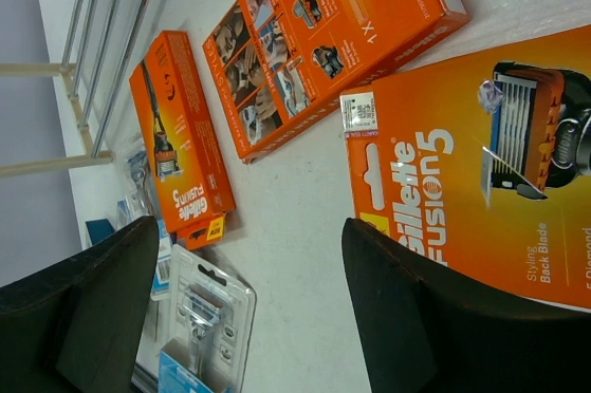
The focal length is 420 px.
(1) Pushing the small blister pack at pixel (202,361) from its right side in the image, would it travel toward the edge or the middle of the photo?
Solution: The edge.
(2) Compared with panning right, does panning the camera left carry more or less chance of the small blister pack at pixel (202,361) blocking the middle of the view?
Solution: More.
